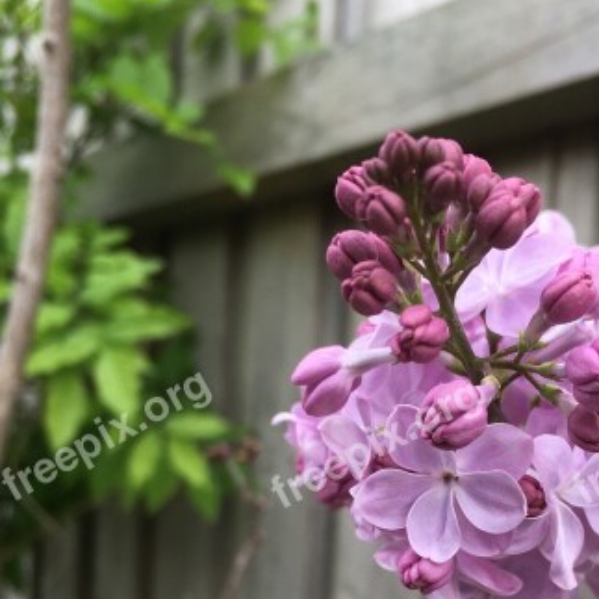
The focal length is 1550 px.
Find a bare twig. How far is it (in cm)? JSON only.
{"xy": [225, 596], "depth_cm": 31.9}
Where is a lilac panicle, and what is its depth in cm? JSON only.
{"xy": [514, 425], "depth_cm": 20.1}
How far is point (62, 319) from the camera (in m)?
0.350
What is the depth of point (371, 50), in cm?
34.0
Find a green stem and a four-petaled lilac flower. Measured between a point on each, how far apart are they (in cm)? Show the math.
Green stem: at (449, 310), depth ≈ 19.6 cm
Four-petaled lilac flower: at (451, 494), depth ≈ 19.2 cm
Gap across the image ≈ 2.3 cm
Depth gap = 19.6 - 19.2 = 0.4 cm
Distance = √(gap across the image² + depth gap²) = √(2.3² + 0.4²) = 2.3 cm
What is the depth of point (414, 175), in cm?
19.3
